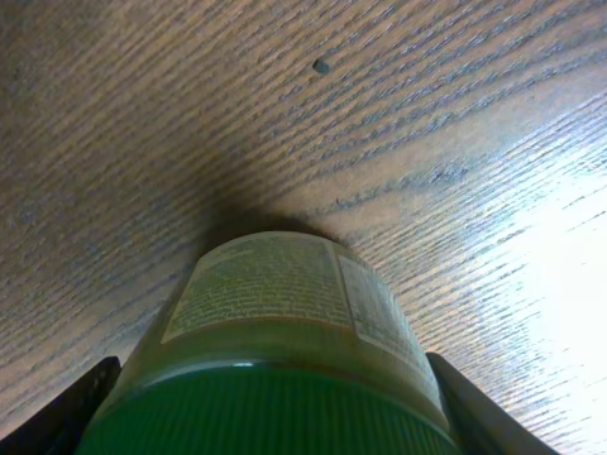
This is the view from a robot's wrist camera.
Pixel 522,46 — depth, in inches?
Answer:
Roughly 4.0 inches from the viewpoint.
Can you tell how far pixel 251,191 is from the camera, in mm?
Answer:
114 millimetres, roughly.
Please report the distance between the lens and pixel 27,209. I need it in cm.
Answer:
The camera is 11.7 centimetres from pixel 27,209.
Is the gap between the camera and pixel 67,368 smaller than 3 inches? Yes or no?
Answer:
No.
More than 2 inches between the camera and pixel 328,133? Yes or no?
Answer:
Yes.
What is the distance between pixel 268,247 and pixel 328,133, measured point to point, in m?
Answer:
About 0.034 metres apart.
